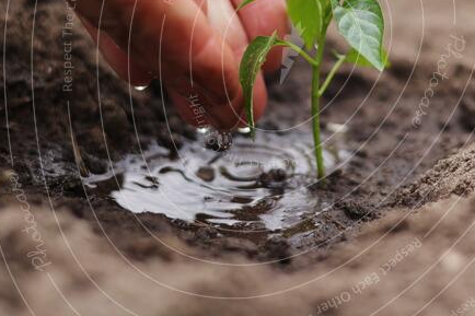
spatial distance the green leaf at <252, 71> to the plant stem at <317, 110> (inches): 2.1
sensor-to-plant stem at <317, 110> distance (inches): 18.9
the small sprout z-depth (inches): 18.4
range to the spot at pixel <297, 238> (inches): 17.6
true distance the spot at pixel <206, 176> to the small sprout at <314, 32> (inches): 2.9
